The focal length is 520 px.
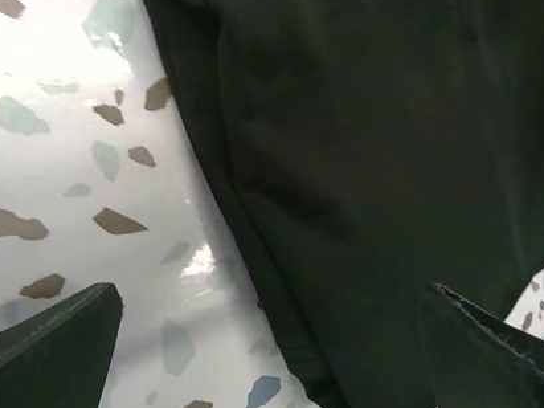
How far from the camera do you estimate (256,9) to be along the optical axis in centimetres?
16.9

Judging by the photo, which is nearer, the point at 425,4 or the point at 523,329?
the point at 425,4

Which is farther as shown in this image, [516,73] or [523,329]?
[523,329]

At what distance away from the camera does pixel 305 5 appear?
0.177 meters

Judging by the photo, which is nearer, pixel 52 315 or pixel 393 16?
pixel 52 315

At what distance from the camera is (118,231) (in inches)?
7.09

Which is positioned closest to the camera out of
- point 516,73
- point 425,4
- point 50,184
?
point 50,184

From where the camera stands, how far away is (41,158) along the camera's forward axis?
0.166m

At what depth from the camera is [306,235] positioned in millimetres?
195

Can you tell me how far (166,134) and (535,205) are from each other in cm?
19.9

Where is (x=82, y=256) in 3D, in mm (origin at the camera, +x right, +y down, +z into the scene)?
(-63, 17, 174)

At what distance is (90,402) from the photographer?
0.128 metres

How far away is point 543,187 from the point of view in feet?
0.888

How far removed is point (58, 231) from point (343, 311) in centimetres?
10.7

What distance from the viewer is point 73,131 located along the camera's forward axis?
17.0cm

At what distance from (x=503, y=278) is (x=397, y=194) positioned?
84 millimetres

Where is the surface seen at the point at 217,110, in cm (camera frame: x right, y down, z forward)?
(-1.9, -3.3, 18.6)

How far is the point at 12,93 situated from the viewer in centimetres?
16.0

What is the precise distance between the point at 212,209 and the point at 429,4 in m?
0.126

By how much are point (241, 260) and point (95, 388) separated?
0.084 meters

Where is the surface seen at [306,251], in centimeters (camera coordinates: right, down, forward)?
(1.3, 1.8, 19.4)

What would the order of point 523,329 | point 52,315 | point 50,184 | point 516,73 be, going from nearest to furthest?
point 52,315
point 50,184
point 516,73
point 523,329

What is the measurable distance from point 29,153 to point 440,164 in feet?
0.536
